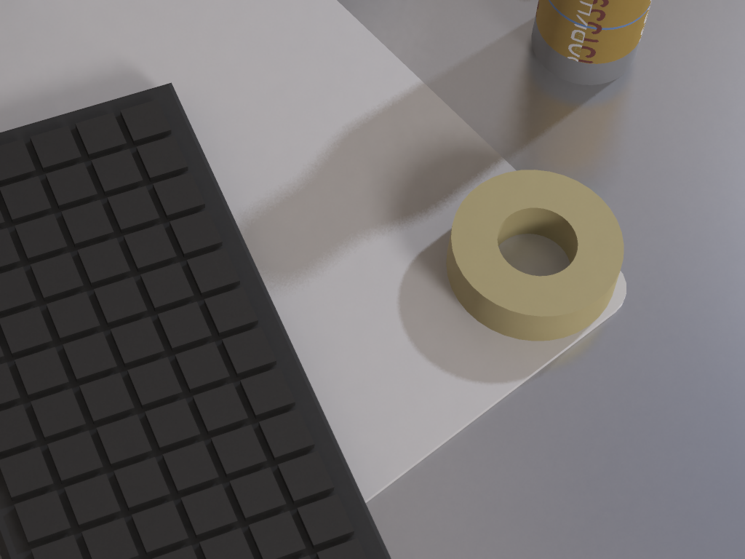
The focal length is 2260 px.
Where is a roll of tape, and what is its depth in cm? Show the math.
Location: (518, 291)
Edges: (451, 232), (617, 278)
Size in the image = √((617 − 451)² + (278 − 232)²) = 172 px
Real size ≈ 6.7 cm
Distance = focal length × real size / size in the image = 2260 × 6.7 / 172 = 88.0 cm
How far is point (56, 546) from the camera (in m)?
0.809
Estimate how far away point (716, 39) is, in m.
0.978
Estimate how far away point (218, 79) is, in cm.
94.4
